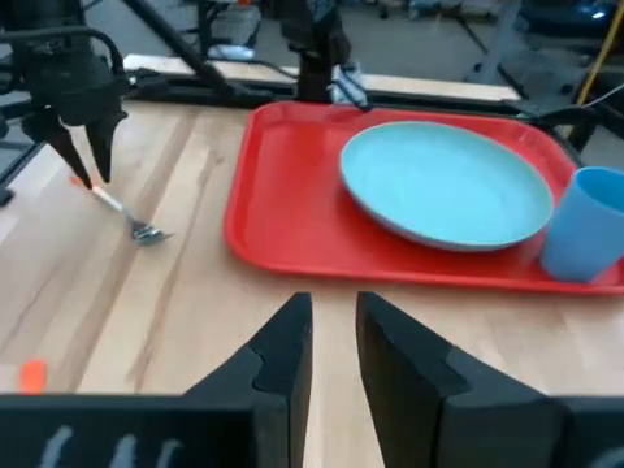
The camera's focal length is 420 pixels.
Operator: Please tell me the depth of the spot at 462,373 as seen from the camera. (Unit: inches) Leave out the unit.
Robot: 2.6
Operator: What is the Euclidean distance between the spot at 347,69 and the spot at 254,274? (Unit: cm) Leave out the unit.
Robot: 42.7
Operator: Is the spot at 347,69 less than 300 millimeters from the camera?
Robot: No
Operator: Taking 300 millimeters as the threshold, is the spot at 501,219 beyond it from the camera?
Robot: Yes
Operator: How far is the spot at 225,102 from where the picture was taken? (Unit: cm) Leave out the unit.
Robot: 65.0
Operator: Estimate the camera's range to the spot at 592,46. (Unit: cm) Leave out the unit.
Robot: 295.0
